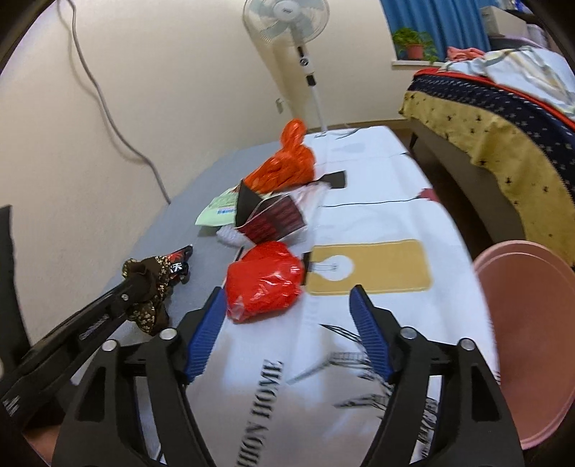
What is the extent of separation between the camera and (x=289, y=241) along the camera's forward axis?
239mm

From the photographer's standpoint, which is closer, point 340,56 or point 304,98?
point 340,56

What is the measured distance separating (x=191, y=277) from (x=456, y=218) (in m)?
0.816

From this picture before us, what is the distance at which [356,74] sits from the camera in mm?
1079

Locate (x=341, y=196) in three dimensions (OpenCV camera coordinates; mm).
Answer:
(70, -51, 276)

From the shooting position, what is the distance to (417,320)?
0.432 ft

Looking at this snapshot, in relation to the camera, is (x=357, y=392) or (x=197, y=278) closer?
(x=357, y=392)

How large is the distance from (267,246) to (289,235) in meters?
0.051

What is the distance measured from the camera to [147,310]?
16.0 cm

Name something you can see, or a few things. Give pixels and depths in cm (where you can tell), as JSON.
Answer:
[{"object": "dark red wrapper", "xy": [272, 219], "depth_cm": 19.2}, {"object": "crumpled red plastic bag", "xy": [264, 285], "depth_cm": 17.1}, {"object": "pink bin", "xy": [528, 330]}, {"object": "starred cover", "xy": [503, 119]}, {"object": "orange plastic bag", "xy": [283, 166], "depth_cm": 30.0}, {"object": "standing fan", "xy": [287, 21]}]

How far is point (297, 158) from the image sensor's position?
306 mm

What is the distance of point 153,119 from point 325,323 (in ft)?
1.632

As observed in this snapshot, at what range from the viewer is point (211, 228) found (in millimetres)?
309

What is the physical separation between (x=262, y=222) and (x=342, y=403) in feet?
0.504

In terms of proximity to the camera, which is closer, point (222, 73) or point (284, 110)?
point (222, 73)

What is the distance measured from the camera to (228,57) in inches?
24.40

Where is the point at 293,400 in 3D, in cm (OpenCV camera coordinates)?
(0.4, 11.0, 11.8)

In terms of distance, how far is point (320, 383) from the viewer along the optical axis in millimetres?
123
